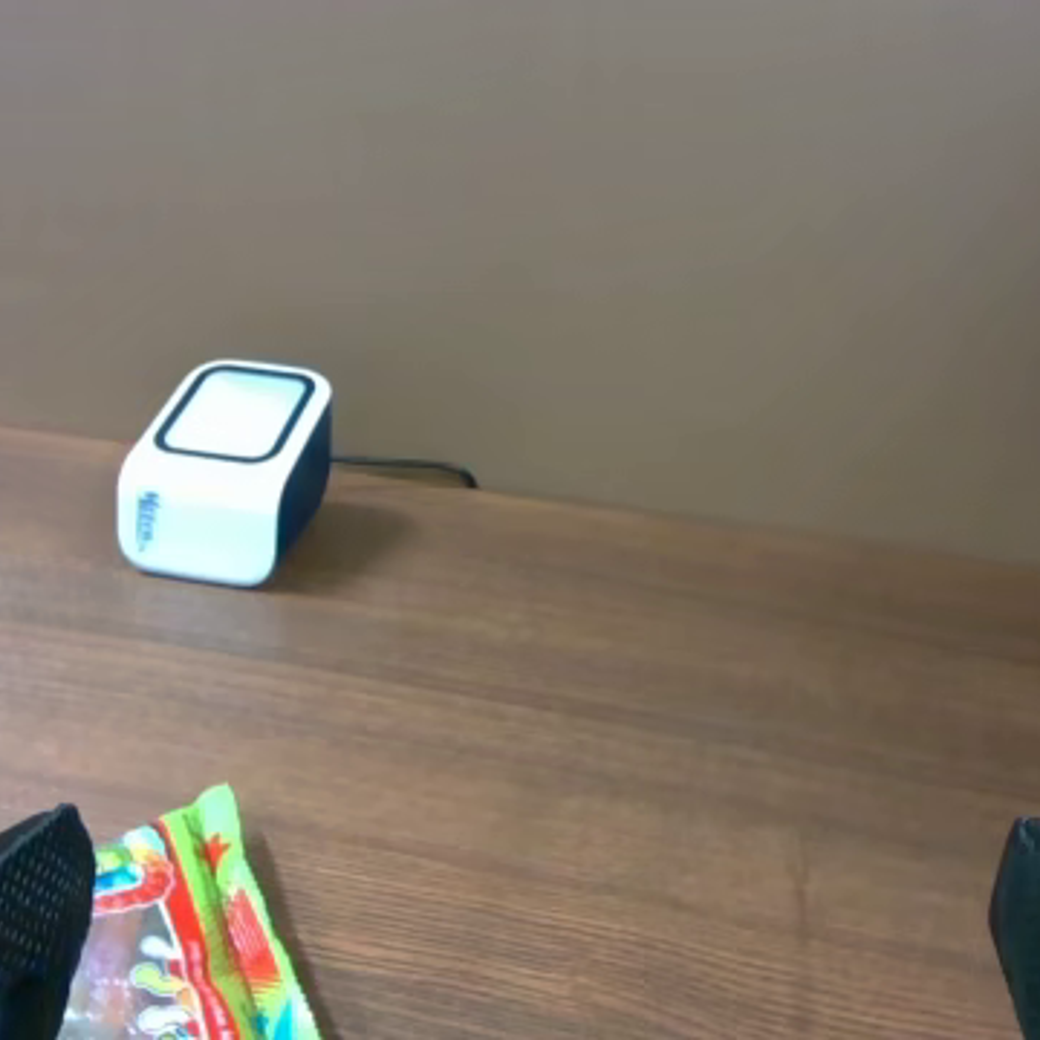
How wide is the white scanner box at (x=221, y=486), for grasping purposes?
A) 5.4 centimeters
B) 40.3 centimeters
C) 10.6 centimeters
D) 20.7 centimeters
C
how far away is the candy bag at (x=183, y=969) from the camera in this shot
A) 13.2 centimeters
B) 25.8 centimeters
B
